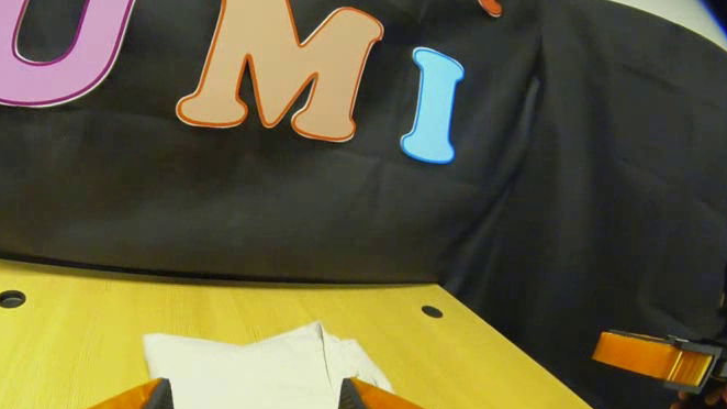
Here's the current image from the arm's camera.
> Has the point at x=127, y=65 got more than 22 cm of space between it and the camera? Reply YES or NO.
YES
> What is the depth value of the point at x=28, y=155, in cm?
Its depth is about 32.9 cm.
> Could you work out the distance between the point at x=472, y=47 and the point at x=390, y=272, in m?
Somewhere around 0.593 m.
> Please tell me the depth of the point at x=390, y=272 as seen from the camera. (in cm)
Looks like 76.9 cm.
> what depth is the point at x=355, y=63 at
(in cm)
The camera is 55.5 cm from the point at x=355, y=63.
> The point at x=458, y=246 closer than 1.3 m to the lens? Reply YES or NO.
YES
